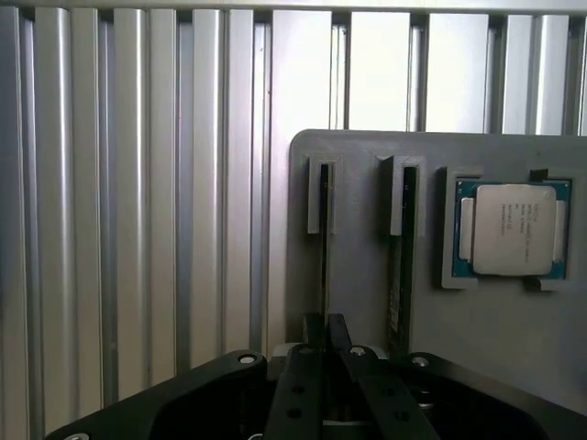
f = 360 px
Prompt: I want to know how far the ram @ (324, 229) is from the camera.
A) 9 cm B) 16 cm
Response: B)

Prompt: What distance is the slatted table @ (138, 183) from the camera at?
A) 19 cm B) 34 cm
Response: A)

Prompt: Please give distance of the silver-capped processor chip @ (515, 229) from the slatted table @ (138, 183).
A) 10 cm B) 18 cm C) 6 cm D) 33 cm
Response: B)

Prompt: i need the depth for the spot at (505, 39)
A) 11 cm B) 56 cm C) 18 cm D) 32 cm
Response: C)

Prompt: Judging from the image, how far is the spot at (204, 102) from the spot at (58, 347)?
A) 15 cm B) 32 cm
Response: A)

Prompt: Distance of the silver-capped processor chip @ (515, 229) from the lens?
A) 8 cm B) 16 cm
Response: B)

